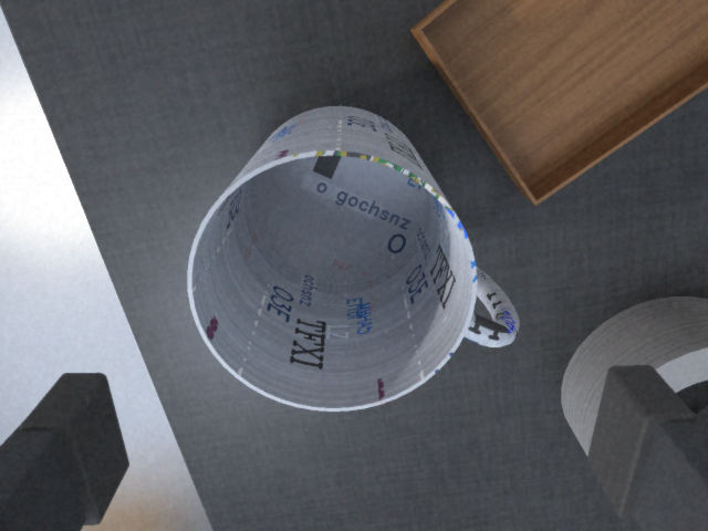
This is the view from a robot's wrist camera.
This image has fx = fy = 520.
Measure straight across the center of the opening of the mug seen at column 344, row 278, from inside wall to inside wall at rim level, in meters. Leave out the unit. 0.087
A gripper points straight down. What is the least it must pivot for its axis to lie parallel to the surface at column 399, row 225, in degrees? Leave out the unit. 90
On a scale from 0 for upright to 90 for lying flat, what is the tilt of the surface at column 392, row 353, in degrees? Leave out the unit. 0
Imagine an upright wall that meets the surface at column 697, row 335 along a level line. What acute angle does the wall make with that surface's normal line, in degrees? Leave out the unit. 90
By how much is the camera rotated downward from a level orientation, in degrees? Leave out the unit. 67
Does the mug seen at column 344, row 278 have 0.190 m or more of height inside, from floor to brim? no
